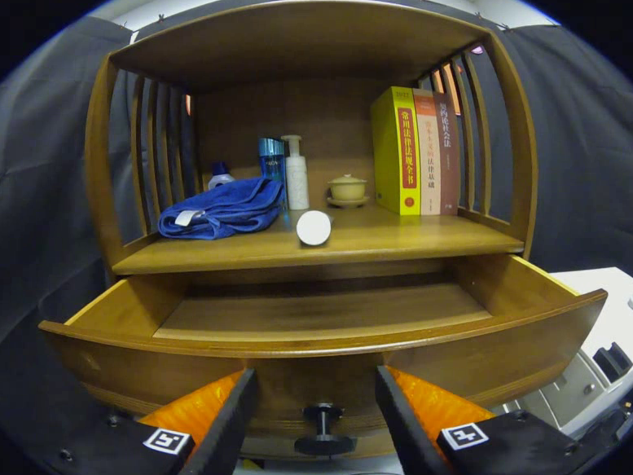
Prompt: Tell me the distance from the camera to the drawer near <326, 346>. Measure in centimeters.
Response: Roughly 12.8cm.

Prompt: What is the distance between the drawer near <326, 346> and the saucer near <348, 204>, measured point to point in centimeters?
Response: Roughly 44.9cm.

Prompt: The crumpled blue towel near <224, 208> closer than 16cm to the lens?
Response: No.

